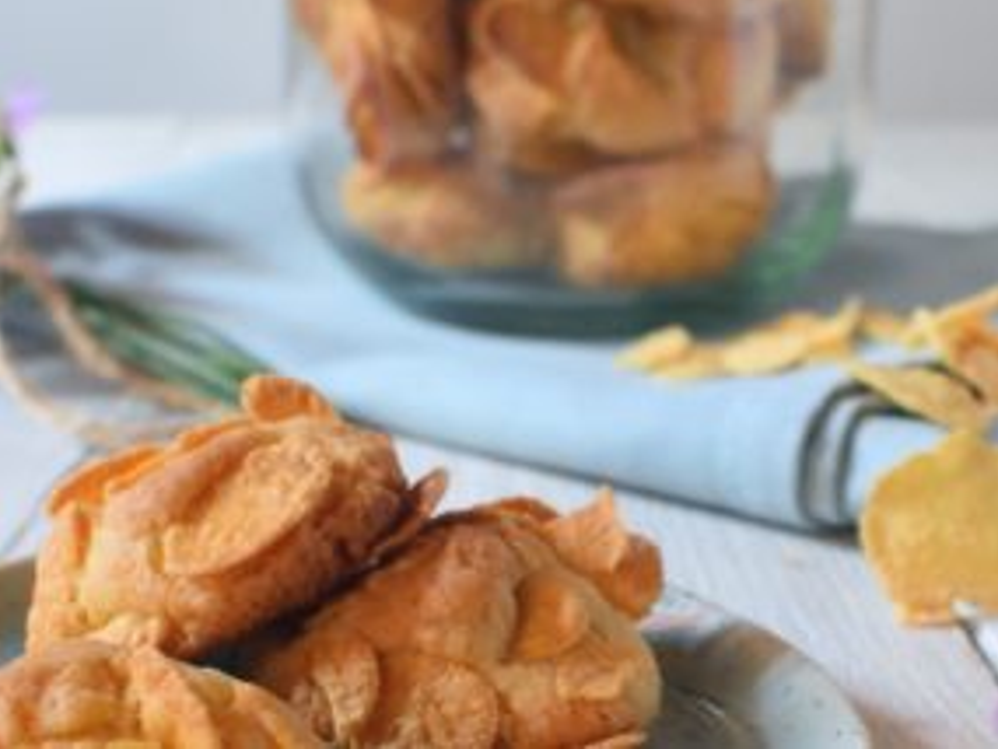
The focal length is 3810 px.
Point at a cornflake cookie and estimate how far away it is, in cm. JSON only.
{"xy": [222, 526], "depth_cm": 48.9}
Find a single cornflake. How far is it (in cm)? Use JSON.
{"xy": [964, 533], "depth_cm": 57.2}
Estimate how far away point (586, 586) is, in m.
0.501
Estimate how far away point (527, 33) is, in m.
0.651
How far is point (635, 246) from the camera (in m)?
0.667
